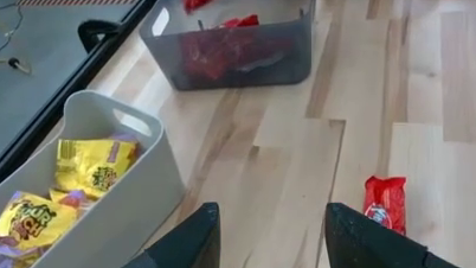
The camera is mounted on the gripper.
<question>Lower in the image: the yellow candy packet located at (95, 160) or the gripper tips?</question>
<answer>In the image, the gripper tips appear lower than the yellow candy packet located at (95, 160).</answer>
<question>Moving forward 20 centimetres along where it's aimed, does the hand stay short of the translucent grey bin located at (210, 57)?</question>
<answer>Yes.</answer>
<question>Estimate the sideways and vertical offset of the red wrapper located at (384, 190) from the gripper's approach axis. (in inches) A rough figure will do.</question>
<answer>Move the gripper 4 inches right and 3 inches down.</answer>
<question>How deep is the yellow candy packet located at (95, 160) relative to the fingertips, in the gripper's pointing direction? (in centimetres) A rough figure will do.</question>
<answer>It's 24 centimetres.</answer>
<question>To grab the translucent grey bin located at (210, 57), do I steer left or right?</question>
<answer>Hmm, left.</answer>
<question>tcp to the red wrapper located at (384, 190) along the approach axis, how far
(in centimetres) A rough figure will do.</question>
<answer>Around 18 centimetres to go.</answer>
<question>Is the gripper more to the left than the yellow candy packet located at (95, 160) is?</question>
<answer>No.</answer>
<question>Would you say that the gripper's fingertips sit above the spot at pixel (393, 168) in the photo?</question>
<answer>No.</answer>
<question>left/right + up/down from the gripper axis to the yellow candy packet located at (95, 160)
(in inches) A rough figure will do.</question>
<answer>It's 6 inches left and 3 inches down.</answer>
